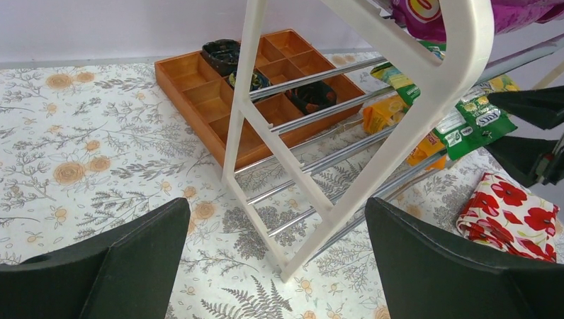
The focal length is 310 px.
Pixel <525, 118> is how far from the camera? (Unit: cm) 32.1 cm
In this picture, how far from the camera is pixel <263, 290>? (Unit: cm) 41.2 cm
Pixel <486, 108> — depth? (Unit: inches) 16.1 in
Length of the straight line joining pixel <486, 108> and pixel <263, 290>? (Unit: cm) 39.0 cm
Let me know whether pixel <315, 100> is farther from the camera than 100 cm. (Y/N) N
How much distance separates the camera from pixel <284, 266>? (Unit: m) 0.410 m
